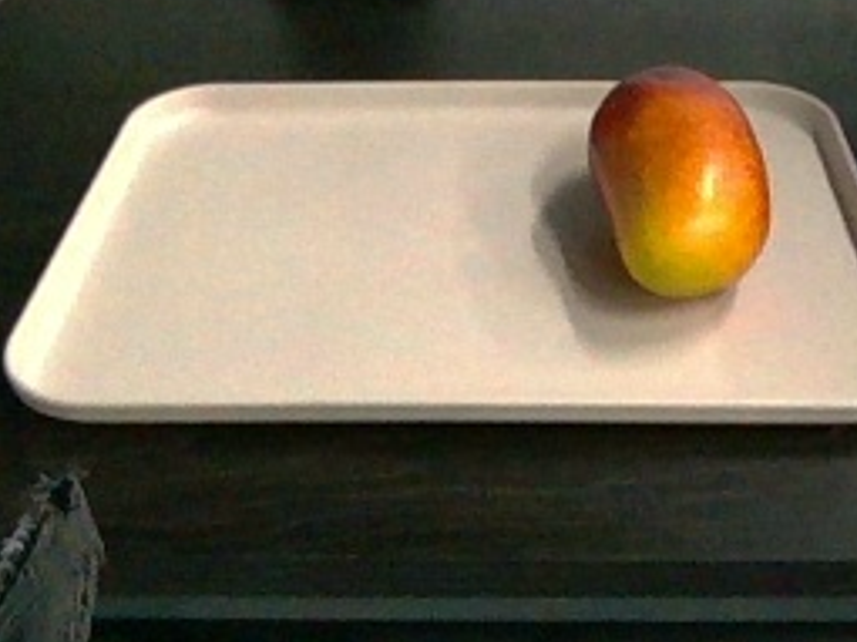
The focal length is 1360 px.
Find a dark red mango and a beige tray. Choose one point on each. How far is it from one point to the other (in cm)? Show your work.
Dark red mango: pixel (680, 179), depth ≈ 45.6 cm
Beige tray: pixel (317, 300), depth ≈ 48.2 cm
Gap in the image plane ≈ 13.3 cm
Depth gap = 48.2 - 45.6 = 2.6 cm
Total distance = sqrt(gap in the image plane^2 + depth gap^2) = sqrt(13.3^2 + 2.6^2) = 13.6 cm
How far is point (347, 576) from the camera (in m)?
0.38
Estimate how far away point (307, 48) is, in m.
0.67
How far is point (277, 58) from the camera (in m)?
0.66
